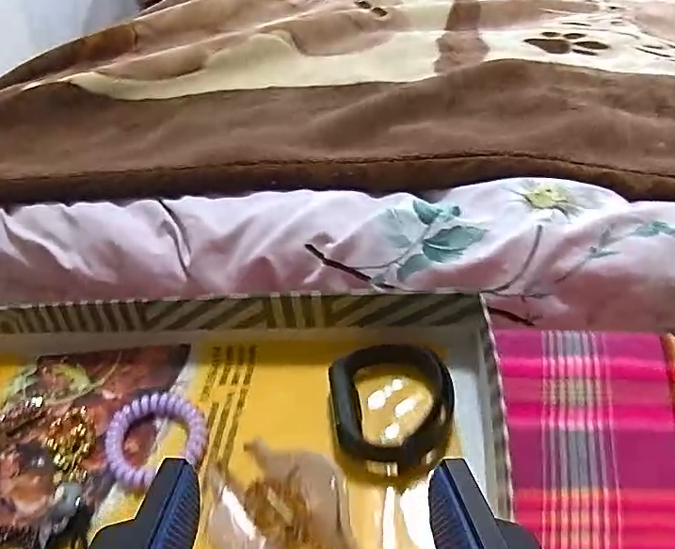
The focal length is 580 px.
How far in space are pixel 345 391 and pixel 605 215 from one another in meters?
0.30

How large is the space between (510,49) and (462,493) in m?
0.84

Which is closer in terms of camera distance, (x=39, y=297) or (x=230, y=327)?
(x=230, y=327)

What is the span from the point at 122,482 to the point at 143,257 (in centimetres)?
31.3

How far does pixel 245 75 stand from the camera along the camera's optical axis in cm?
78.2

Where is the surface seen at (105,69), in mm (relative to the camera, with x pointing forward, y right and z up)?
(753, -328, 302)

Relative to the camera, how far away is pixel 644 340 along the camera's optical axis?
0.27 meters

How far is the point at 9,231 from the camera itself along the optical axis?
54.9cm

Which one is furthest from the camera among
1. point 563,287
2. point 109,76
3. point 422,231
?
point 109,76

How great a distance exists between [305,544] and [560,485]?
114mm

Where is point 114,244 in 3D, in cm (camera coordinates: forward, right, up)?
(52.5, -21.2, 3.1)

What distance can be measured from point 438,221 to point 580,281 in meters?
0.12

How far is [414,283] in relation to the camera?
452 millimetres

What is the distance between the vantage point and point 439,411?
9.60 inches

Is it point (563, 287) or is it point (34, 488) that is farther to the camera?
point (563, 287)

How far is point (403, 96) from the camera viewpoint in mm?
656

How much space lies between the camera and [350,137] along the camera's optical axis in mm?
598

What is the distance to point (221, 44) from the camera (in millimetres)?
822

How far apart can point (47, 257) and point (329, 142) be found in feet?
1.02

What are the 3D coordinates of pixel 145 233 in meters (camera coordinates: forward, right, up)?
(0.527, -0.180, 0.041)

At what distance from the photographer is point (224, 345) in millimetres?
300

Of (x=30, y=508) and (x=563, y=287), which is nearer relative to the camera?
(x=30, y=508)

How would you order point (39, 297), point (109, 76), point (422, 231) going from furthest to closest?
point (109, 76) → point (39, 297) → point (422, 231)
